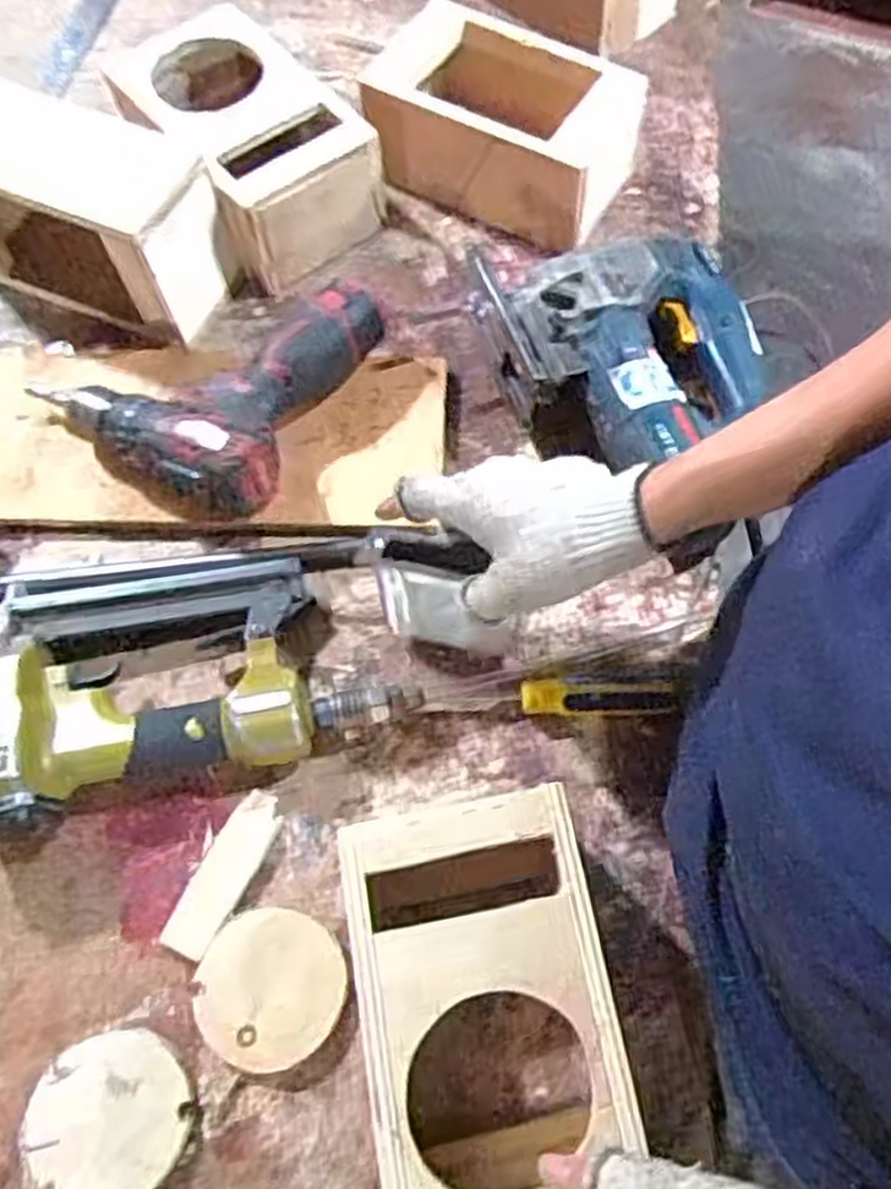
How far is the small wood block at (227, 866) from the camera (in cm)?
52.8
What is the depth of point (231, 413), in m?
0.610
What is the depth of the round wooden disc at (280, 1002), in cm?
50.1
